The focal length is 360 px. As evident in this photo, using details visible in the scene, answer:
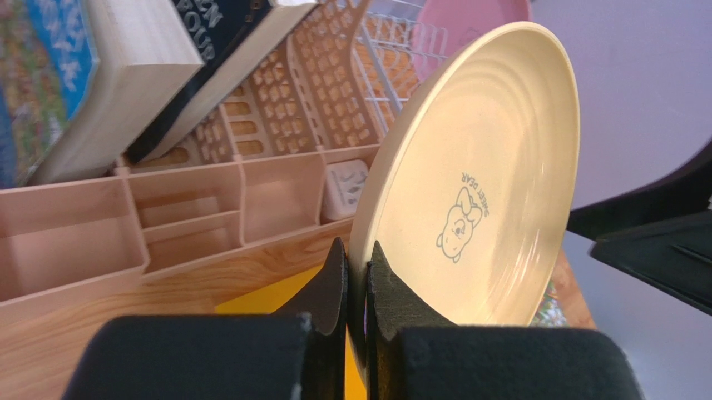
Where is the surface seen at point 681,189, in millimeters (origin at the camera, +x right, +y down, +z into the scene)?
(216, -9, 241)

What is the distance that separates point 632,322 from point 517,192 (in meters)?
0.66

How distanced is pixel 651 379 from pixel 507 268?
691 millimetres

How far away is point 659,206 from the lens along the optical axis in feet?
0.81

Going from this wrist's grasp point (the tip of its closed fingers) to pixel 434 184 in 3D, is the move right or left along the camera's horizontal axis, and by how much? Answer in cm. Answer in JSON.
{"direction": "right", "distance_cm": 3.5}

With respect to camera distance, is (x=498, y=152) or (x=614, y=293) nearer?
(x=498, y=152)

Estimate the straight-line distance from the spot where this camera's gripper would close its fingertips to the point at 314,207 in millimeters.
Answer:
218

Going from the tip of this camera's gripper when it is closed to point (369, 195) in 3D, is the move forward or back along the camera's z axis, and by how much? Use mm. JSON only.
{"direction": "back", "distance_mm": 31}

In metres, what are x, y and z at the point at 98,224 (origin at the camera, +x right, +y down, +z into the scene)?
(-0.215, 0.017, 0.292)

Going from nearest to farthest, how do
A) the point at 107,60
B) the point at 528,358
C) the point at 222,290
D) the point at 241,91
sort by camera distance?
the point at 528,358 → the point at 107,60 → the point at 222,290 → the point at 241,91

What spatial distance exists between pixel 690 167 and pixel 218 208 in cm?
37.4

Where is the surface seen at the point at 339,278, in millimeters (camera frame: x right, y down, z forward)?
(-6, 21, 101)

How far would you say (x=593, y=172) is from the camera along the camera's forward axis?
69.6 cm

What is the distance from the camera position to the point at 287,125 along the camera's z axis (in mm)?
381

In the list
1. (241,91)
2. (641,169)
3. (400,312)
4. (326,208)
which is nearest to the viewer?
(400,312)

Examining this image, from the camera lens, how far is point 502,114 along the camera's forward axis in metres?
0.19

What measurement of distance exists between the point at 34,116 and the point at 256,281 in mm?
213

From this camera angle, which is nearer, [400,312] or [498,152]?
[400,312]

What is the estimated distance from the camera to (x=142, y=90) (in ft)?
0.58

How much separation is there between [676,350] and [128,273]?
0.85 m

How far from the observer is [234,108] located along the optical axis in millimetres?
397

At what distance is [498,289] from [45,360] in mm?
317

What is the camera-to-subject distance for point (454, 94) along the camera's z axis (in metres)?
0.16

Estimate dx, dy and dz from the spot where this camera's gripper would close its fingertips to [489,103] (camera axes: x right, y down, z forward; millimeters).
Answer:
(65, -69, 31)

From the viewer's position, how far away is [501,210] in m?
0.22

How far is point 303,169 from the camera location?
353mm

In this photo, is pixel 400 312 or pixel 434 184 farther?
pixel 434 184
